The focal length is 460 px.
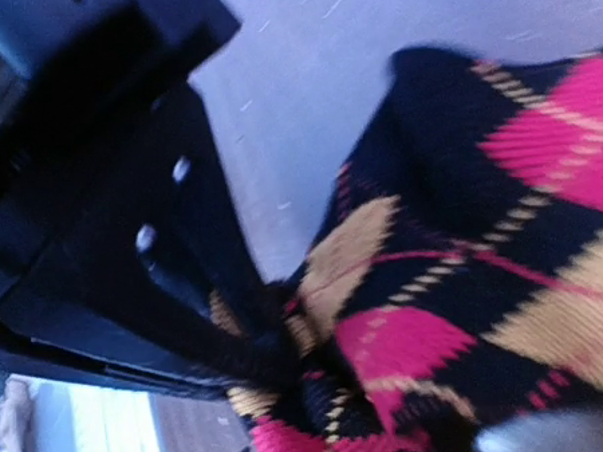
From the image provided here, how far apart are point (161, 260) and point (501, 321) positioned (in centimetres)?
8.2

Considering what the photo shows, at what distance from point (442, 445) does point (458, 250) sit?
4.4cm

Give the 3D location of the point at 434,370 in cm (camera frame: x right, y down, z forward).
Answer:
(2.8, 3.1, 9.0)

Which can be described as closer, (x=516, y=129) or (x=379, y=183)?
(x=516, y=129)

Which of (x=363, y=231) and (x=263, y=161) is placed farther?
(x=263, y=161)

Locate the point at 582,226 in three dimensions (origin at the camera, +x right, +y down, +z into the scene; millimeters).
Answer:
(53, 0, 75)

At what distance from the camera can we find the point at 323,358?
0.365 feet

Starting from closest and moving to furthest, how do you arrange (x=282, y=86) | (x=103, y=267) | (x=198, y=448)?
1. (x=103, y=267)
2. (x=198, y=448)
3. (x=282, y=86)

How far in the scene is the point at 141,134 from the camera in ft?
0.271

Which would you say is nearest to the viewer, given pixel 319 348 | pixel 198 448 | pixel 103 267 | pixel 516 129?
pixel 103 267

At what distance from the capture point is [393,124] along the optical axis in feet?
0.408

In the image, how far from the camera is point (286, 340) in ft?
0.380

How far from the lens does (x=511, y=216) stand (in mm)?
88

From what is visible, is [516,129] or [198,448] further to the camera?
[198,448]

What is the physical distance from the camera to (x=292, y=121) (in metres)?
0.170

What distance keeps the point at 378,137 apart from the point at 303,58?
0.069 metres

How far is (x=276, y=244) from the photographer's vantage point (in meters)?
0.157

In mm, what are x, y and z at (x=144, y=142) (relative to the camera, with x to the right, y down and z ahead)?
(-30, -16, 83)

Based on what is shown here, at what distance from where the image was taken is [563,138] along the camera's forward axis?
8.3 centimetres

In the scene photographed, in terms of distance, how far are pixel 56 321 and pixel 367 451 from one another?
0.070m

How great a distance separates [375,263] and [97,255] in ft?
0.213

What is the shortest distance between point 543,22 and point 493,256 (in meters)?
0.062

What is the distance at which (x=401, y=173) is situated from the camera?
0.115m
